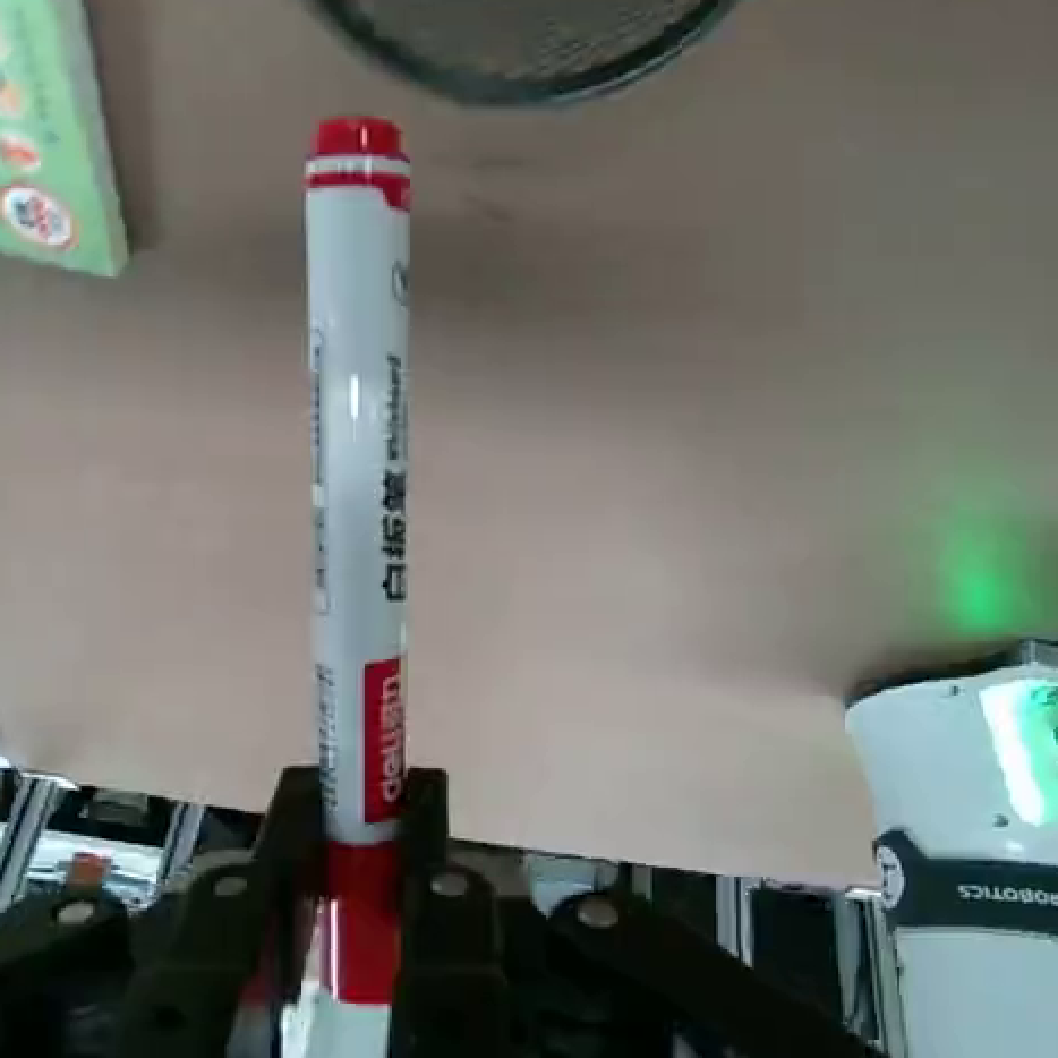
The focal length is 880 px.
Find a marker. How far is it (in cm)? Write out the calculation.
Position in the image: (356, 175)
Opposite edges: (357, 118), (357, 1002)
Apparent size = 1002 - 118 = 884 px
Physical size ≈ 12.5 cm
Depth = focal length · physical size / apparent size = 880 · 12.5 / 884 = 12.4 cm
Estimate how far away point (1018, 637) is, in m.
0.495
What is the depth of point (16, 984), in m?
0.092
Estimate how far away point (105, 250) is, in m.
0.334
